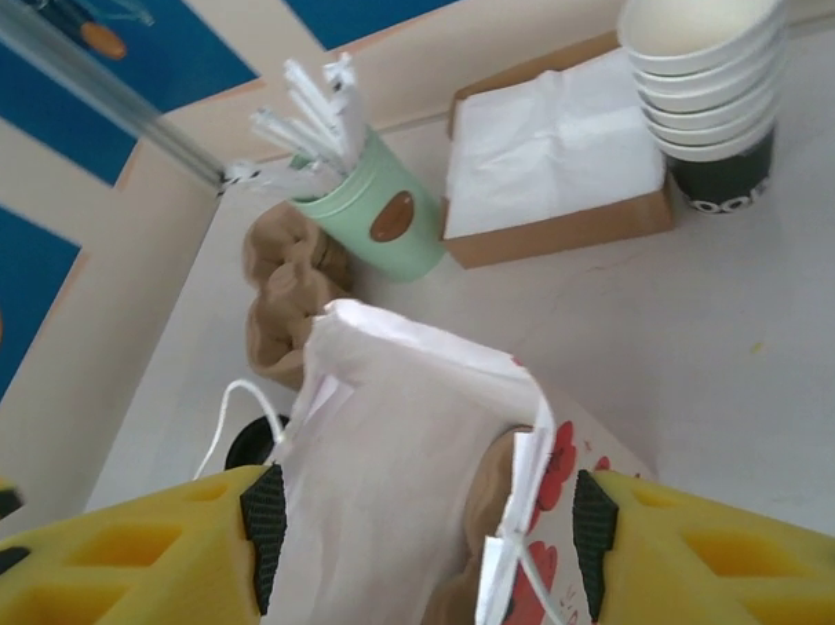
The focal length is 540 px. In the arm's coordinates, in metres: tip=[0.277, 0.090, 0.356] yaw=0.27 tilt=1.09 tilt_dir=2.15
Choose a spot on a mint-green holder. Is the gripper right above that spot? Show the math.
Mint-green holder: pixel (346, 212)
Where the gripper would land: (692, 590)
Error right in the image ≈ -0.212 m
Error up in the image ≈ 0.310 m
Image right, in the arm's axes = (cos(yaw), sin(yaw)) = (cos(0.27), sin(0.27)) = (0.964, 0.267)
Image up, in the arm's axes = (-sin(yaw), cos(yaw)) = (-0.267, 0.964)
Move = error right × image right + error up × image up = -0.212 × (0.964, 0.267) + 0.310 × (-0.267, 0.964) = (-0.287, 0.242) m
New position = tip + move = (0.277, 0.090) + (-0.287, 0.242) = (-0.010, 0.332) m
Distance to move = √((-0.287)² + 0.242²) = 0.375 m
Lined up (within 0.02 m)? 0.375 ≥ 0.02, so no
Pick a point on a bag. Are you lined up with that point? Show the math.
Bag: pixel (404, 402)
Where the gripper would land: (692, 590)
Error right in the image ≈ -0.122 m
Error up in the image ≈ 0.098 m
Image right, in the arm's axes = (cos(yaw), sin(yaw)) = (cos(0.27), sin(0.27)) = (0.964, 0.267)
Image up, in the arm's axes = (-sin(yaw), cos(yaw)) = (-0.267, 0.964)
Move = error right × image right + error up × image up = -0.122 × (0.964, 0.267) + 0.098 × (-0.267, 0.964) = (-0.144, 0.062) m
New position = tip + move = (0.277, 0.090) + (-0.144, 0.062) = (0.133, 0.152) m
Distance to move = √((-0.144)² + 0.062²) = 0.157 m
Lined up (within 0.02 m)? 0.157 ≥ 0.02, so no
